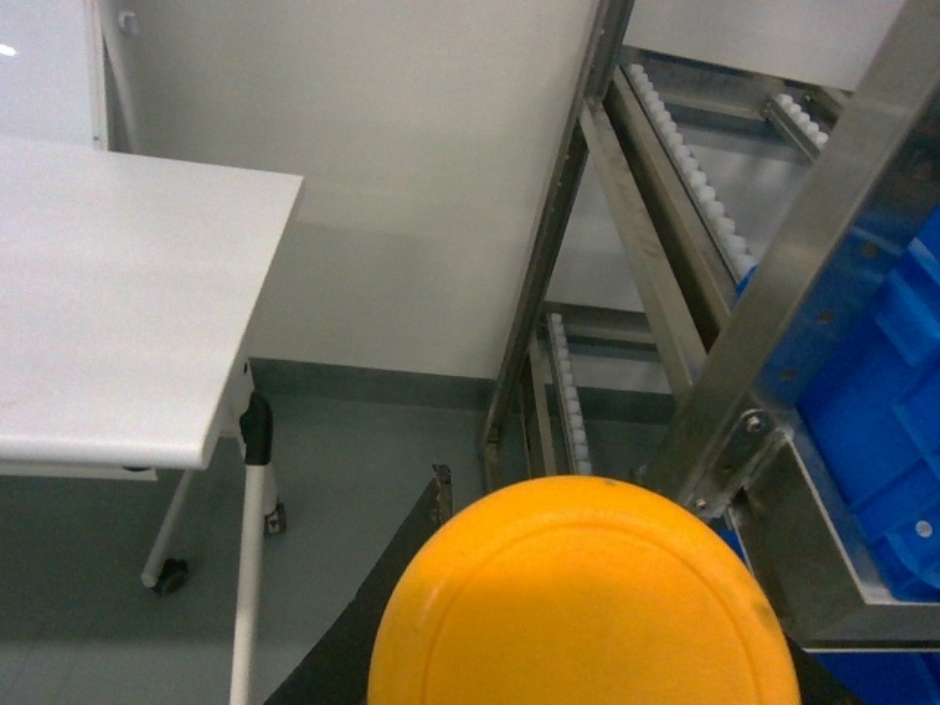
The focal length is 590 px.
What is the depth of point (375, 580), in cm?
7.5
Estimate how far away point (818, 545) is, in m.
0.409
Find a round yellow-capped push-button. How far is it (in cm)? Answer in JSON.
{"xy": [580, 595], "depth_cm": 6.5}
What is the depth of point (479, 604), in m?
0.064
